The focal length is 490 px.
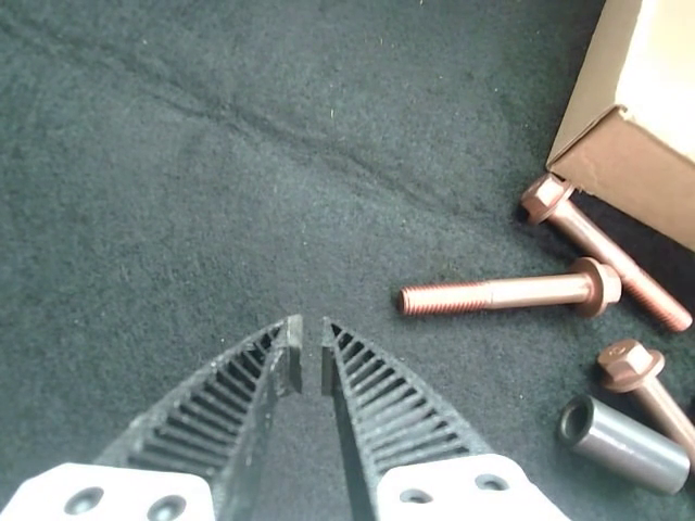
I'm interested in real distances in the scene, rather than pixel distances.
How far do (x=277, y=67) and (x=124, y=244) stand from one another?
8.0cm

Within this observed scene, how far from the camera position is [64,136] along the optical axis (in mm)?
150

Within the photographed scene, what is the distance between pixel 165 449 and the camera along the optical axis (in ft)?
0.270

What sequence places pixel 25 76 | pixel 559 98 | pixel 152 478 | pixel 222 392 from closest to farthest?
pixel 152 478, pixel 222 392, pixel 25 76, pixel 559 98

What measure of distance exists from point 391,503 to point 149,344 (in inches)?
3.51

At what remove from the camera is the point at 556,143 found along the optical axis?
181 millimetres

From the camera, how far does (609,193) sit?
17.6 centimetres

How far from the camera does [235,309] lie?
14.4 cm

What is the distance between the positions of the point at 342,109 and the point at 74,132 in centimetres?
8.6

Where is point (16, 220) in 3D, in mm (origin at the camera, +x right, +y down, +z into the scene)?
(-91, -10, 140)

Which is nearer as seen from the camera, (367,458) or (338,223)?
(367,458)

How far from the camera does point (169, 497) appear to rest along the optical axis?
70mm

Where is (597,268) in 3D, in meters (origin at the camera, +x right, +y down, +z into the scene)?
(0.081, 0.004, 0.155)

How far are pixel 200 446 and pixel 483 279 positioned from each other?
0.358 feet

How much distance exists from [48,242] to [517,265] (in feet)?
0.476

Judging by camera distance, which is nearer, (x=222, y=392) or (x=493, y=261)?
(x=222, y=392)

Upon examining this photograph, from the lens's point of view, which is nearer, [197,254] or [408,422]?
[408,422]

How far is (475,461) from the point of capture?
7.9 centimetres

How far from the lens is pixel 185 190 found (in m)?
0.153

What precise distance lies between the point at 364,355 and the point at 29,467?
89 mm

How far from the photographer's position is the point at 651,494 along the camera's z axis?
0.502 ft

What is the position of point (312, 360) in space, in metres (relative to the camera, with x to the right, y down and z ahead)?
(-0.008, 0.031, 0.143)

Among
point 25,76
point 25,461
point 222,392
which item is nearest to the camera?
point 222,392
